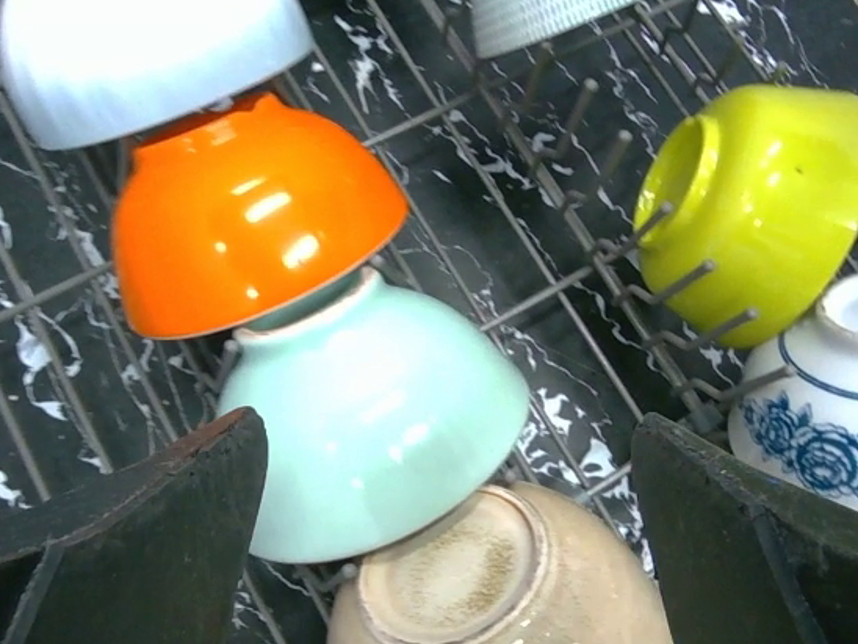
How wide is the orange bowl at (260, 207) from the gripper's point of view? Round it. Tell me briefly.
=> Just about 0.10 m.
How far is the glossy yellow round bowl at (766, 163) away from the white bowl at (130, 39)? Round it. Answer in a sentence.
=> They're about 0.22 m apart.
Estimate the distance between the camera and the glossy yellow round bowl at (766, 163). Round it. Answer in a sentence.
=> I'd say 0.24 m.
